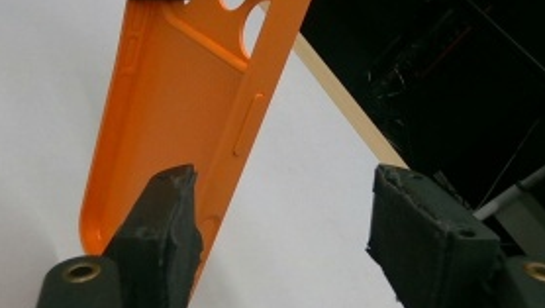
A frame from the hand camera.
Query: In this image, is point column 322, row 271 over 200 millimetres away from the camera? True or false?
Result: true
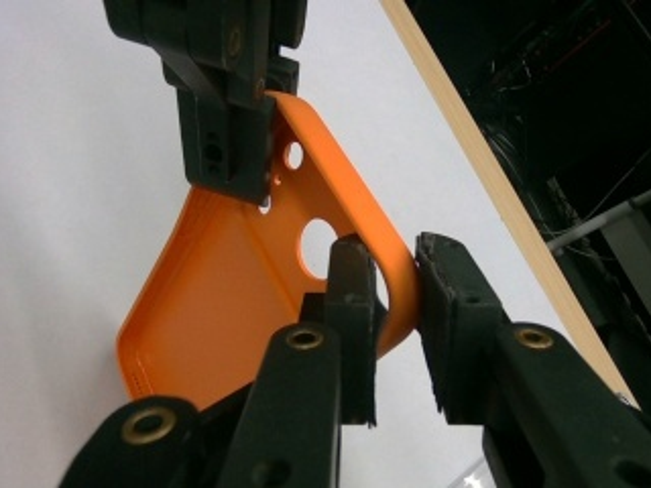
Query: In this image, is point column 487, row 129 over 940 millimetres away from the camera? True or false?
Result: true
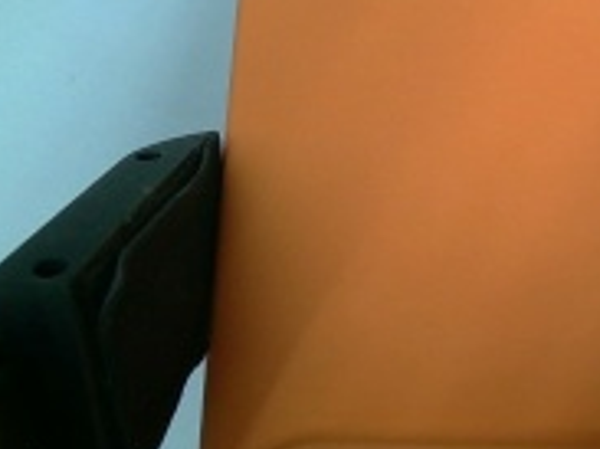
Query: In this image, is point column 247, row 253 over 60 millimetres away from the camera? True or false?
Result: true
